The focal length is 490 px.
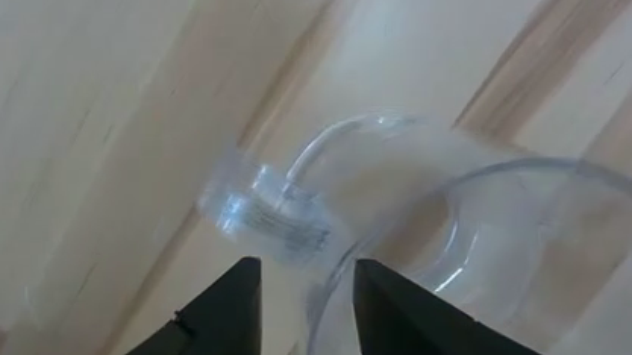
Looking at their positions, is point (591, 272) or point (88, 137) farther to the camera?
point (591, 272)

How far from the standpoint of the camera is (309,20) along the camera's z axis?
147 millimetres

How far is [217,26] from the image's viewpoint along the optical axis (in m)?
0.143

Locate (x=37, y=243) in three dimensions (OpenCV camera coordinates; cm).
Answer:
(-9.2, 2.2, 15.2)

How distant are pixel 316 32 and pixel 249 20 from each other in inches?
0.79

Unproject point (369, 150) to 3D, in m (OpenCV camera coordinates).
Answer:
(0.017, -0.008, 0.161)

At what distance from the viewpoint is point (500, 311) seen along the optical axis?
186 mm

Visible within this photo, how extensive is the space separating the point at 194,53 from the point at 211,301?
0.291 feet

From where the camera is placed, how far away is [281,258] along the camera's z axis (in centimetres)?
16.7

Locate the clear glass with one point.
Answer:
(503, 293)

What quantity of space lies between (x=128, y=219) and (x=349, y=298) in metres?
0.081

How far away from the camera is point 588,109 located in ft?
0.555

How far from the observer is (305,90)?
15.3 centimetres

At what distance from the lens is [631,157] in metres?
0.177

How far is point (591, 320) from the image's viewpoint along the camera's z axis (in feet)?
0.634

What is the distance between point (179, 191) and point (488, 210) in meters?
0.104
